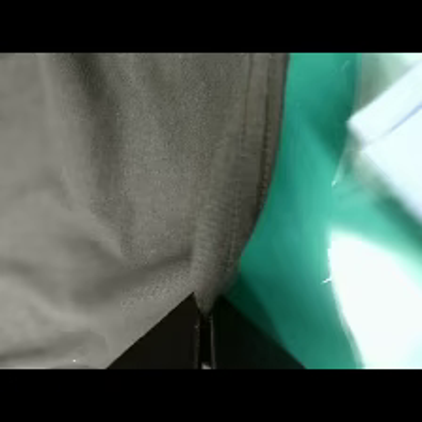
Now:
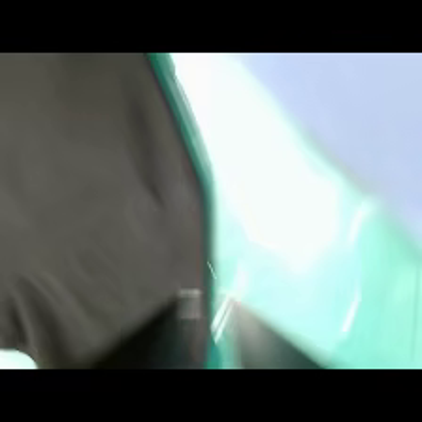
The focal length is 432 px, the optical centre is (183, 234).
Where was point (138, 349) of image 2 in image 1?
on the gripper
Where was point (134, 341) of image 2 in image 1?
on the gripper
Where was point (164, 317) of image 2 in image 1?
on the gripper
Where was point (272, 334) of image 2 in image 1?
on the gripper
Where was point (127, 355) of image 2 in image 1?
on the gripper
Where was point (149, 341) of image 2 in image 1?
on the gripper
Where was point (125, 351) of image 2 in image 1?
on the gripper
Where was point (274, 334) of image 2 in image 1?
on the gripper
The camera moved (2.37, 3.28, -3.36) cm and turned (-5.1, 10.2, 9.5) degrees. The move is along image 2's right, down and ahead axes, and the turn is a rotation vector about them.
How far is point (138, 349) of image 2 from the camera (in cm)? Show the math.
Match in image 1: it moves with the camera, so can't triangulate
Depth by eye ≈ 11.4 cm
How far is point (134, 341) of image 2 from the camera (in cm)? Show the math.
Match in image 1: it moves with the camera, so can't triangulate
Depth by eye ≈ 11.9 cm
